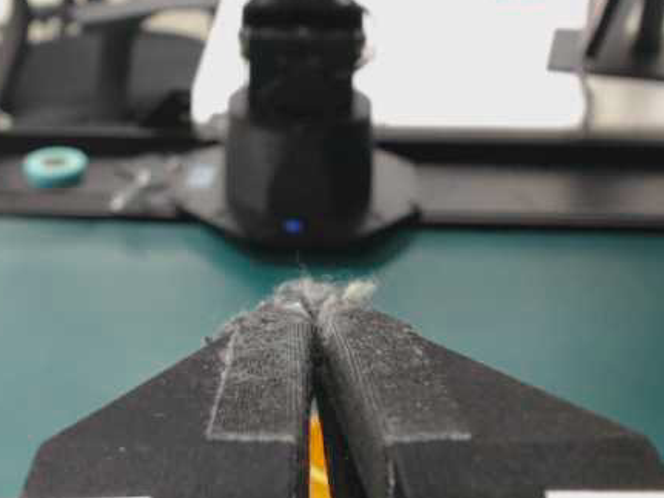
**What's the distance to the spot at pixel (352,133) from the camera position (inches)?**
It's roughly 23.8 inches from the lens.

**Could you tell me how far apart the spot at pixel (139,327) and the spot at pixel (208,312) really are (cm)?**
Looks like 4.2 centimeters.

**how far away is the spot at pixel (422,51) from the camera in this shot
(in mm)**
It's about 1129 millimeters away.

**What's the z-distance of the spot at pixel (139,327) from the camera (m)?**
Approximately 0.561 meters.

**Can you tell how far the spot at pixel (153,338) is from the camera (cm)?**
Roughly 55.3 centimeters from the viewpoint.

